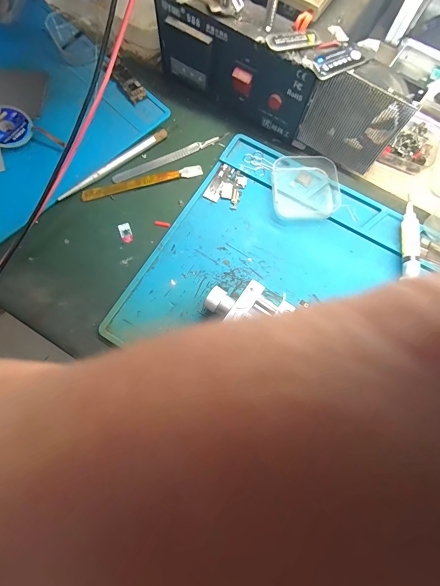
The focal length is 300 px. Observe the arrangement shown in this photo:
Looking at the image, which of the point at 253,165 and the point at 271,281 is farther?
the point at 253,165

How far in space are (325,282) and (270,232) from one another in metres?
0.071

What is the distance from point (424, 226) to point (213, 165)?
0.217 metres

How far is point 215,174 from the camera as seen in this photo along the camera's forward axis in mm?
306

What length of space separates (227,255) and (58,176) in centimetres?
15.9

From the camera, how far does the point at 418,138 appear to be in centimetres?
31.0

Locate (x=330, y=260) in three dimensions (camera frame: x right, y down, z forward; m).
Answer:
(0.105, -0.031, 0.288)

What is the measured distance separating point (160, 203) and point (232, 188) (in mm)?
73

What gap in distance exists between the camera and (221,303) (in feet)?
0.807

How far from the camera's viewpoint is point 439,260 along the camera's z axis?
28.9 centimetres

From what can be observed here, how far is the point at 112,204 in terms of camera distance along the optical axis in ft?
0.969

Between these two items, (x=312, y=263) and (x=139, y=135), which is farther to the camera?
(x=139, y=135)

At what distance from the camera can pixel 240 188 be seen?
303 mm

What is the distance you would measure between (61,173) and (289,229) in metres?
0.209

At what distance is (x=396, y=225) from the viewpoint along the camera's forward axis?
29.4 centimetres

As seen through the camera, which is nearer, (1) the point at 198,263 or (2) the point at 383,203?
(1) the point at 198,263

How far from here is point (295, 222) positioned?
0.297m

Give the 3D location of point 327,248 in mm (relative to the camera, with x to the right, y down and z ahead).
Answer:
(103, -43, 291)

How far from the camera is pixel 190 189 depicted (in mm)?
303

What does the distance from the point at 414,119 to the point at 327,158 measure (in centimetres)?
12.3

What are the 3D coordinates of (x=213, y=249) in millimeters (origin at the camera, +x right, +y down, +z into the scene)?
(-6, -41, 285)
